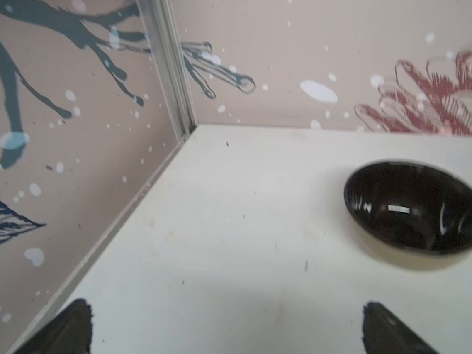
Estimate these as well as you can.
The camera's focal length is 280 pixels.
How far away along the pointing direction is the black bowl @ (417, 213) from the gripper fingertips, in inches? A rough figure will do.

Approximately 7 inches

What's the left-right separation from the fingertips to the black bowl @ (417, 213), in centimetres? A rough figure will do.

Right 19 centimetres

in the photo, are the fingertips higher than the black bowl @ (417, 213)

No

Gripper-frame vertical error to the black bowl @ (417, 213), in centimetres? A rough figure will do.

Down 9 centimetres

